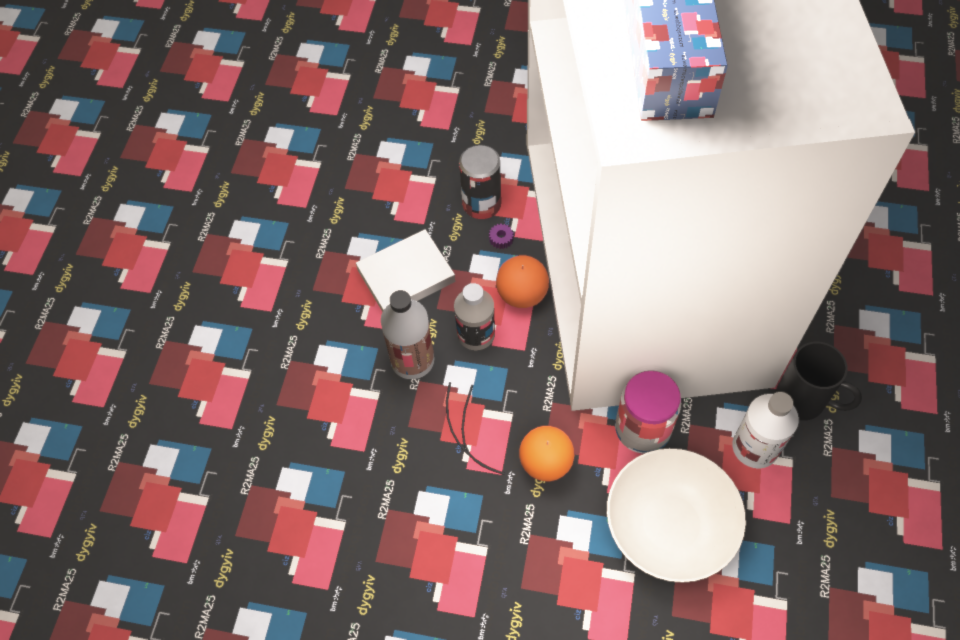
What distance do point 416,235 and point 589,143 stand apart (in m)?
0.388

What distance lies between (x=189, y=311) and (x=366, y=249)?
0.996 ft

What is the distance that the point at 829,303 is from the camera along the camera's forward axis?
5.072ft

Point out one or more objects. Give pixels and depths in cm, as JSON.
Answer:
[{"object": "bowl", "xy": [676, 515], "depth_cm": 138.3}, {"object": "jar", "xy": [648, 411], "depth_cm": 133.5}]

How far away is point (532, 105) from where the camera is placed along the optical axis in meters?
1.607

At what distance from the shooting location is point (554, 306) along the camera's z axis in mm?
1557

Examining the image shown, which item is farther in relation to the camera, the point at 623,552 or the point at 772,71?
the point at 623,552

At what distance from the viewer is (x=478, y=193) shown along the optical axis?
157.8 cm

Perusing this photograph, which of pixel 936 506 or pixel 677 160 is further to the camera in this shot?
pixel 936 506

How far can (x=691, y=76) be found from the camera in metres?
0.922

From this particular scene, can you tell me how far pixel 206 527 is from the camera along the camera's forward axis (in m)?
1.402

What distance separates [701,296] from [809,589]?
1.489ft

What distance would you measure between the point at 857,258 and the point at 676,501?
0.527 m

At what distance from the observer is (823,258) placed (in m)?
1.155

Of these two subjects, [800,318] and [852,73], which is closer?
[852,73]

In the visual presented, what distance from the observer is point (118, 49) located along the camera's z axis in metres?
1.864

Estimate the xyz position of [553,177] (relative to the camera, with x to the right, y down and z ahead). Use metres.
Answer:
(0.126, -0.243, 1.663)

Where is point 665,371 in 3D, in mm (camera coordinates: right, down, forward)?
(264, 73, 1385)
